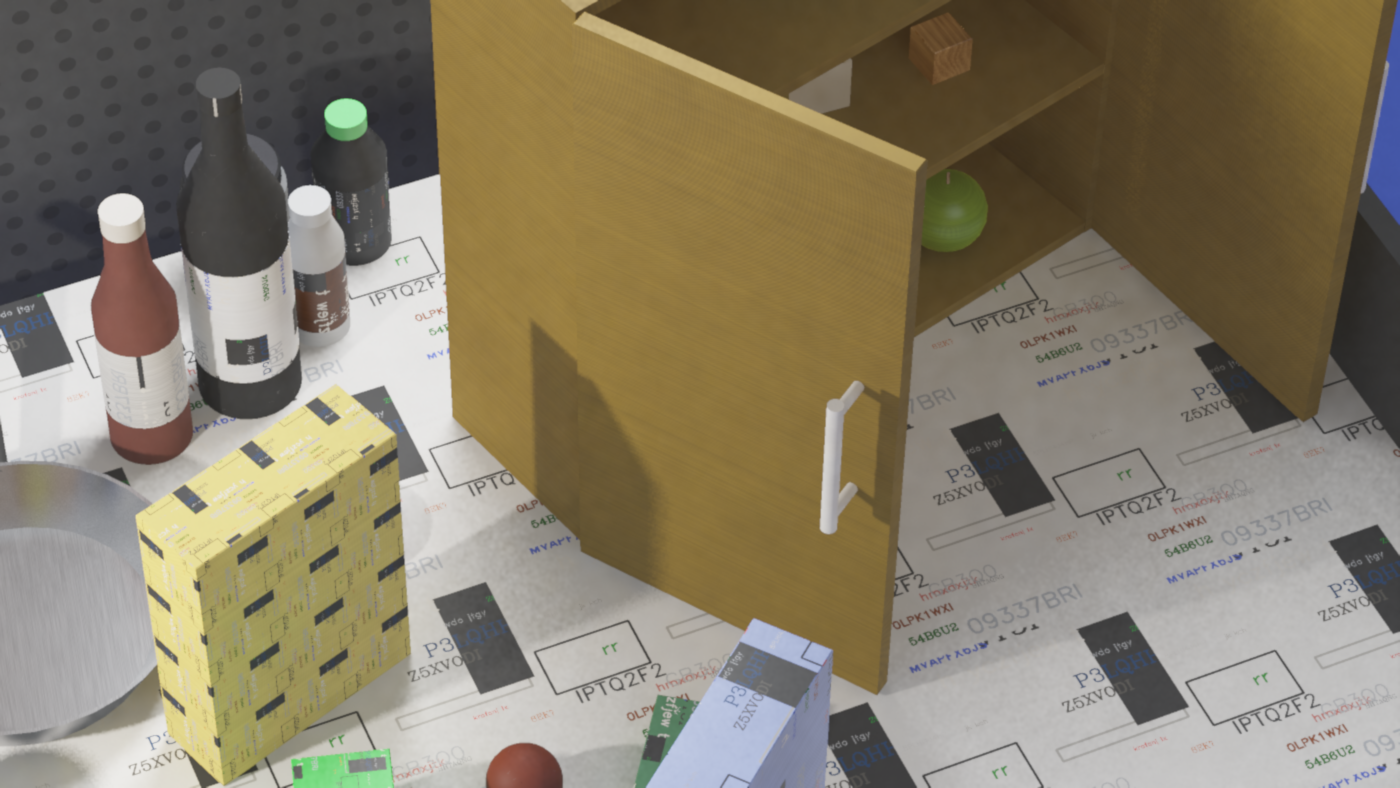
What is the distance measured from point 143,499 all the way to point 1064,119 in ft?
2.429

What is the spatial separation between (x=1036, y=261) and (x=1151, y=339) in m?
0.112

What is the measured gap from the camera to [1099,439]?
288.4cm

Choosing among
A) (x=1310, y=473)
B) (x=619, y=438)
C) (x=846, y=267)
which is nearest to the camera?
(x=846, y=267)

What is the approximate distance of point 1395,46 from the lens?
4.225m

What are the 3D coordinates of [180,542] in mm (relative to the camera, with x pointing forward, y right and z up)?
(2510, -327, -94)

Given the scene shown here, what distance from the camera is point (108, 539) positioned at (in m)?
2.799

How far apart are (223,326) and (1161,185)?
2.257ft

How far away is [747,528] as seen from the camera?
267.6cm

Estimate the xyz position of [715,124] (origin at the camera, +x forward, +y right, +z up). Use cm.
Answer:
(241.5, 0.9, 16.3)

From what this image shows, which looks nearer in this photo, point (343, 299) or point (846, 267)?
point (846, 267)

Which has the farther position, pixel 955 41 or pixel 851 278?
pixel 955 41

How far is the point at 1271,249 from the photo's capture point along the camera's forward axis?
111.24 inches

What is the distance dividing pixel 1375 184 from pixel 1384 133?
0.077m

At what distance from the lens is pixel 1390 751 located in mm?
2701

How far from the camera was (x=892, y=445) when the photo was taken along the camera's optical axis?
2530mm

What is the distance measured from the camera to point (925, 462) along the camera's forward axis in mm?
2867

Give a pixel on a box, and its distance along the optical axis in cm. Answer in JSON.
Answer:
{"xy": [277, 582], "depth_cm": 257.3}
